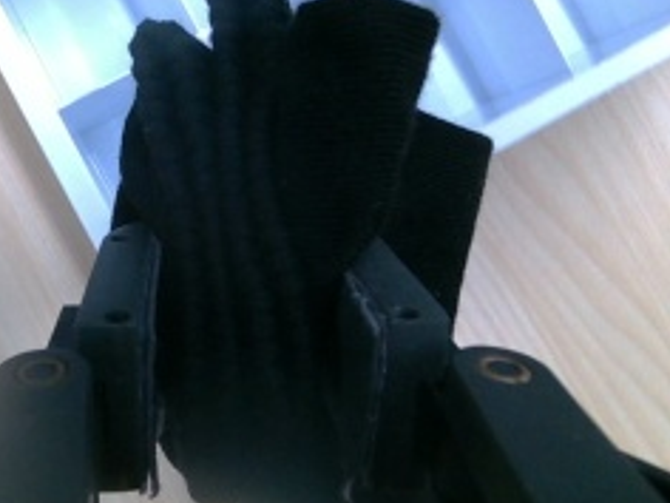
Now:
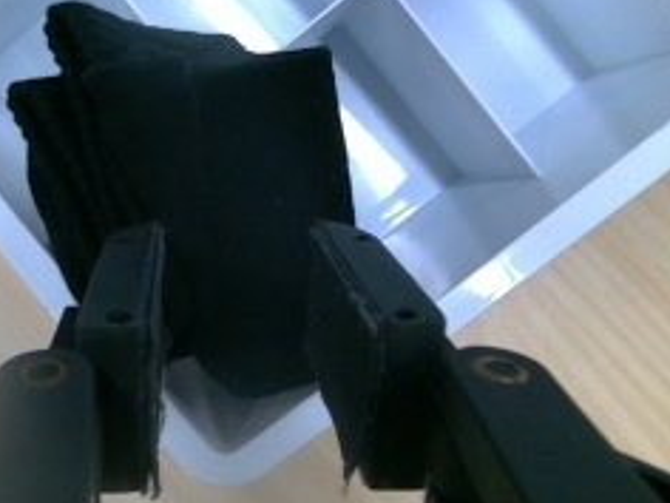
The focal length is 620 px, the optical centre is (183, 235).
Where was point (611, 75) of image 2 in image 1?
[509, 99]
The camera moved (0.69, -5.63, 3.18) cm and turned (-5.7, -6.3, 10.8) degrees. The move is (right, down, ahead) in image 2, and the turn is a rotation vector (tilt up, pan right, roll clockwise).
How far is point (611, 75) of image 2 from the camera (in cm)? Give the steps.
In image 1: (509, 99)
Lens distortion: small
Without the rotation = (509, 99) rotated by (5.7, 6.3, -10.8) degrees = (573, -51)
Parallax in y = -51 - 75 = -126 px
Pixels from centre = -51 - 235 = -286 px
Depth = (focal length * move down - pixels from centre * move ahead) / parallax = (620 * (-5.63) - (-286) * 3.18) / (-126) = (-3490.6 - (-909.48)) / (-126) = -2581.12 / (-126) = 20.5 cm
